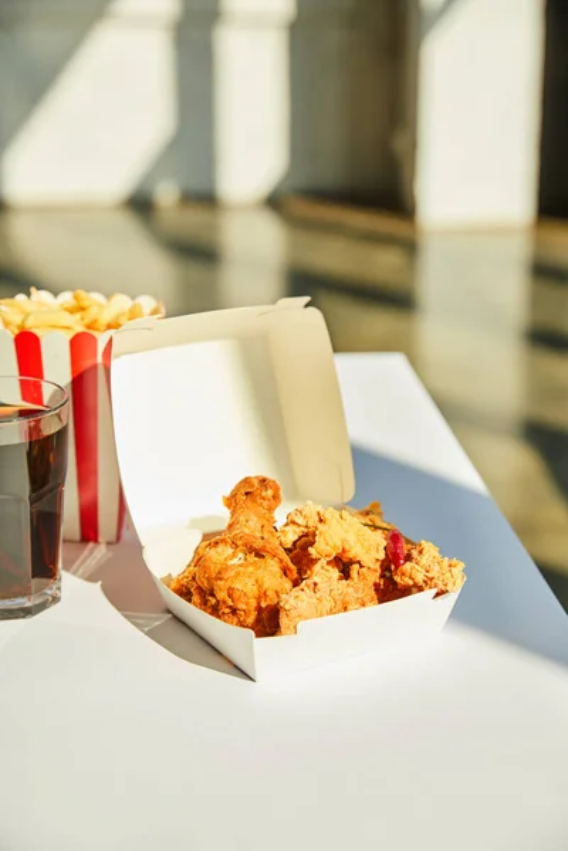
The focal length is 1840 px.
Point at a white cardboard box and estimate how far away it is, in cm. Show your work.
Position in the image: (229, 437)
Endpoints: (178, 318), (328, 661)
Size in pixels = sqrt((328 - 178)**2 + (661 - 318)**2) = 374 px
Real size ~ 23.3 cm
Distance = focal length * real size / size in pixels = 1840 * 23.3 / 374 = 114.6 cm
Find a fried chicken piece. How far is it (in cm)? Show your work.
Position in the image: (242, 562)
Endpoints: (229, 623), (260, 477)
Size in pixels = sqrt((260 - 229)**2 + (623 - 477)**2) = 149 px
Real size ~ 8.1 cm
Distance = focal length * real size / size in pixels = 1840 * 8.1 / 149 = 100.0 cm
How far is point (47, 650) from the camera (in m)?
0.997
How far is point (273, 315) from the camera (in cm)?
115.0
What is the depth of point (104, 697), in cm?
95.1
